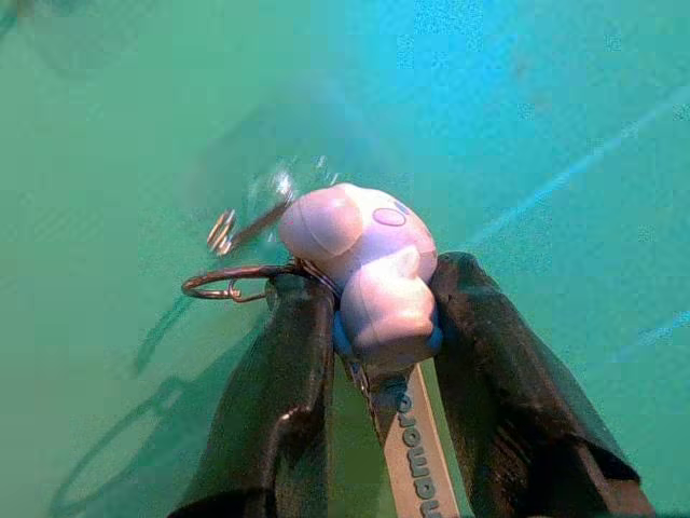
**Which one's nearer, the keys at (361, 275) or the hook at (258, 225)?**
the keys

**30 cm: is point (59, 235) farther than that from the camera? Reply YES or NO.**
NO

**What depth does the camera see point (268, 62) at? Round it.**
13 cm

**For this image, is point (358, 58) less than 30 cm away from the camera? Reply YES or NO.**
YES

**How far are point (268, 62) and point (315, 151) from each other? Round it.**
3 cm

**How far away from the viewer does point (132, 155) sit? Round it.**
13 cm

